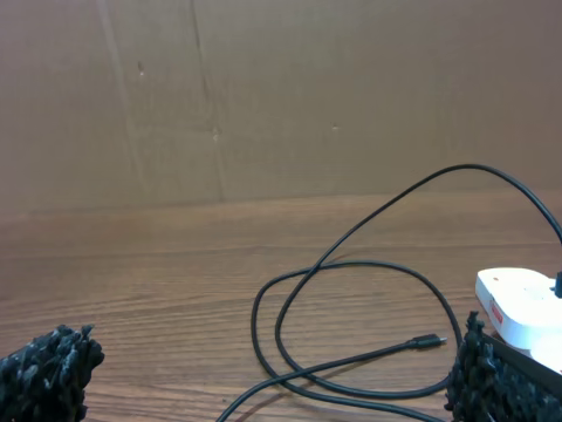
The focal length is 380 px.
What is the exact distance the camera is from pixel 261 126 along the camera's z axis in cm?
60.0

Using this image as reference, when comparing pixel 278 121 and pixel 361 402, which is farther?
pixel 278 121

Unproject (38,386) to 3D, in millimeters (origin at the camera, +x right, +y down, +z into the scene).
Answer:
(-48, 35, 74)

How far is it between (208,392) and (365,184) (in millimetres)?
417

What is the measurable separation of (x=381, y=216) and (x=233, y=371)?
12.61 inches

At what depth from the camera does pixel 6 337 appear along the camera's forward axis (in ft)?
1.29

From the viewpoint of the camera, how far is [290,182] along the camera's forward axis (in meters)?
0.64

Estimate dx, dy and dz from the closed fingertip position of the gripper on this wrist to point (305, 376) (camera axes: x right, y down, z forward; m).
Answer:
(0.021, 0.102, 0.218)

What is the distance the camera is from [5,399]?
0.215ft

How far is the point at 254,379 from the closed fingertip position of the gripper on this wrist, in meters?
0.24

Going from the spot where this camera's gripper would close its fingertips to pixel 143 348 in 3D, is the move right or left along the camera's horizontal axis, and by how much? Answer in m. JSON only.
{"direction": "left", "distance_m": 0.130}

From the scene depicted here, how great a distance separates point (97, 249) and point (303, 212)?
31.0 centimetres

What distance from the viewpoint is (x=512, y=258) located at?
429 millimetres

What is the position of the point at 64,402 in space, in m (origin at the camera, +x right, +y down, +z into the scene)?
(-0.048, 0.043, 0.083)

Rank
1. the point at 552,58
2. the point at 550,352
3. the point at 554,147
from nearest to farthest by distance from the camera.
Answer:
the point at 550,352, the point at 552,58, the point at 554,147

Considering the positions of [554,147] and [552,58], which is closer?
[552,58]

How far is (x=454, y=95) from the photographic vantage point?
1.814ft

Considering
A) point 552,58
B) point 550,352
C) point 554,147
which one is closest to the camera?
point 550,352

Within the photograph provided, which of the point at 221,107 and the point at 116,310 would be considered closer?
the point at 116,310

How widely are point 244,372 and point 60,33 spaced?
0.57 meters

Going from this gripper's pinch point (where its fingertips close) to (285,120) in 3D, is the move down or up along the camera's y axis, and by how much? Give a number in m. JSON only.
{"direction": "up", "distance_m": 0.176}

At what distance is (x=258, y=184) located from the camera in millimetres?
642

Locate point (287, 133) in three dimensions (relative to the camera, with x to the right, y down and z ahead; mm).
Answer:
(10, -123, 602)

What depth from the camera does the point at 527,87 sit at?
53.8cm

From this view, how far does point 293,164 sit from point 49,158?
0.43 metres

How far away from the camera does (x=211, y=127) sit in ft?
2.00

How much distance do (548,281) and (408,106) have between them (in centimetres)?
33.3
